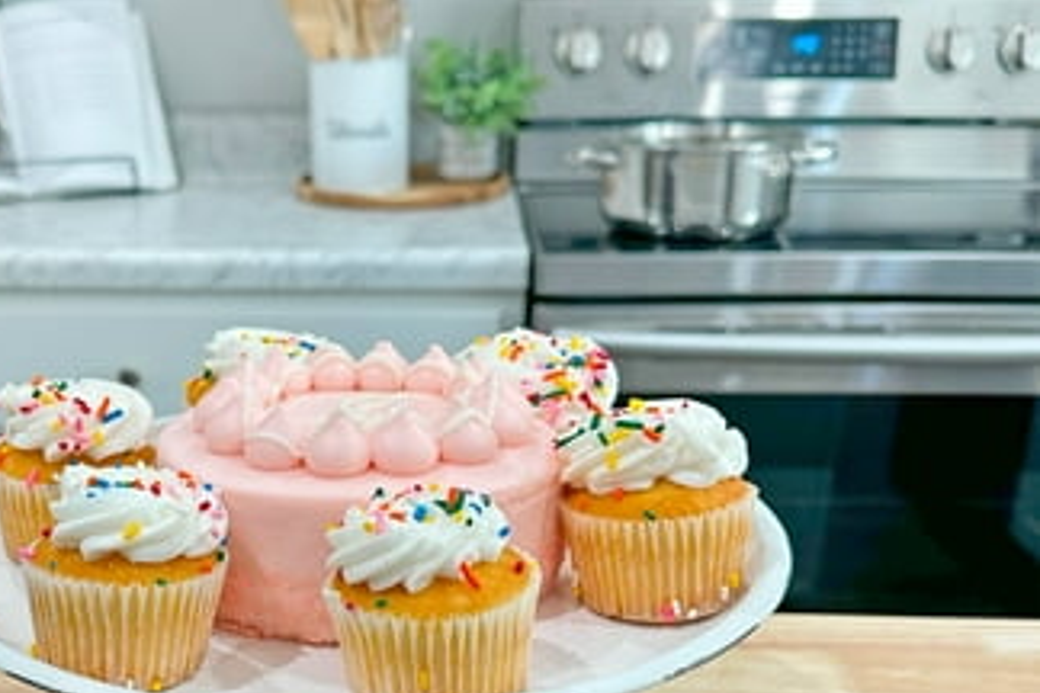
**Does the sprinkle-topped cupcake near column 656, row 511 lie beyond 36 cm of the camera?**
yes

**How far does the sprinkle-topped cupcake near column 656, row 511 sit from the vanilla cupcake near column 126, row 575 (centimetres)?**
18.9

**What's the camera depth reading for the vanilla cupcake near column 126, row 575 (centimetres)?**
78.1

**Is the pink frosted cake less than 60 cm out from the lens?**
no

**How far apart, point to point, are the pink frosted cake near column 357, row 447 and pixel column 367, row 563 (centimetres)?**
7.4

